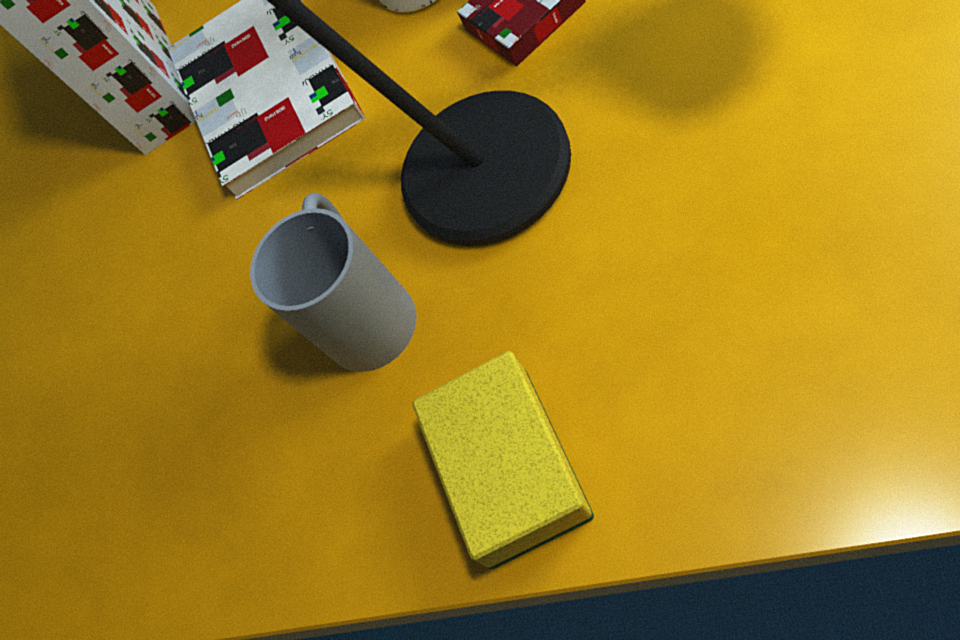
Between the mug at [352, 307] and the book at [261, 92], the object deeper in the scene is the book.
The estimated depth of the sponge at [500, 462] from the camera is 0.55 metres.
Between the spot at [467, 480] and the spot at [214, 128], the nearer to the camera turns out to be the spot at [467, 480].
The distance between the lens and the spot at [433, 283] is 0.67 metres.
